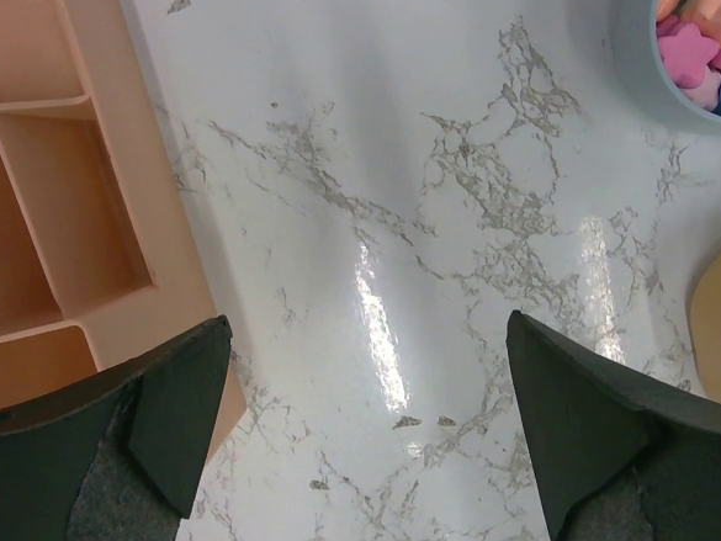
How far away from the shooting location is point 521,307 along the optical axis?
0.754ft

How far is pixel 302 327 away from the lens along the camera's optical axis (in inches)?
9.74

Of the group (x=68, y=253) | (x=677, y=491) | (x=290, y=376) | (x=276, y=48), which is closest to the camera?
(x=677, y=491)

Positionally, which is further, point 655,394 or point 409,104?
point 409,104

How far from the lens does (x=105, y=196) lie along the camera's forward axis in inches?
9.12

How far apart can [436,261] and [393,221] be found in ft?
0.093

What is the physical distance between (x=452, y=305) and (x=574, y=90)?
110 mm

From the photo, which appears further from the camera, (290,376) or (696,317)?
(290,376)

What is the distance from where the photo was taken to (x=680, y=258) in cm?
21.5

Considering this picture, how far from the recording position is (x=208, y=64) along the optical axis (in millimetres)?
227

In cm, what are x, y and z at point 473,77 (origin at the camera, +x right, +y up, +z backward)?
(5.0, 8.6, -21.2)

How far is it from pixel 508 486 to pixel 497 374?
0.063m

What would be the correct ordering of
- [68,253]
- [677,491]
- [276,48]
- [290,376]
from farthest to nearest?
1. [290,376]
2. [276,48]
3. [68,253]
4. [677,491]

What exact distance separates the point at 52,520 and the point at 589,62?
233 mm

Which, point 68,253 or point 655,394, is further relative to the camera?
point 68,253

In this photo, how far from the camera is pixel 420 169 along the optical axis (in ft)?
0.732

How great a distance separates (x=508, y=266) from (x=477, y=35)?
0.104 metres

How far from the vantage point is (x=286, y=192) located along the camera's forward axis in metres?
0.234

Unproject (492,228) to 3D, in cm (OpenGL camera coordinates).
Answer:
(6.2, 2.0, -22.4)

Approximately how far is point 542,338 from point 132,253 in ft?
0.655

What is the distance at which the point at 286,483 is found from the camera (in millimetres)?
269

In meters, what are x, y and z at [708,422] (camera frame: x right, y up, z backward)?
(0.051, -0.022, -0.069)

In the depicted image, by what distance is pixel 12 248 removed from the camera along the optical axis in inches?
8.33
